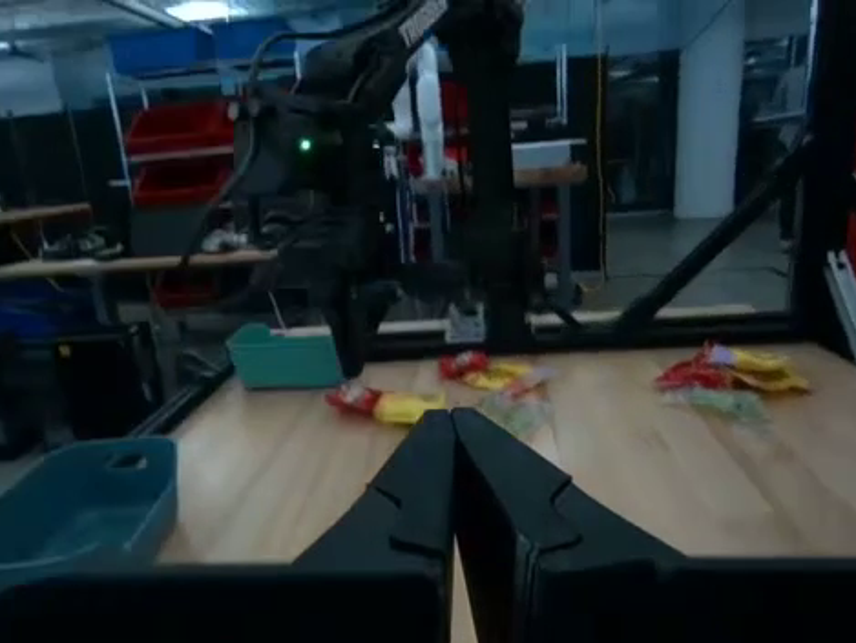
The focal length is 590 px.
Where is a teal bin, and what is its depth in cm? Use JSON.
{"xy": [281, 362], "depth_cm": 70.2}
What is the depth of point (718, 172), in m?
4.354
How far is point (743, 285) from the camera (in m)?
3.476
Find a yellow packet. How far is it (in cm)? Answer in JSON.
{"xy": [400, 410], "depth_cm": 59.7}
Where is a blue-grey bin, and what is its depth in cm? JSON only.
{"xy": [84, 519], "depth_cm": 45.6}
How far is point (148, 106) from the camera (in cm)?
344.9
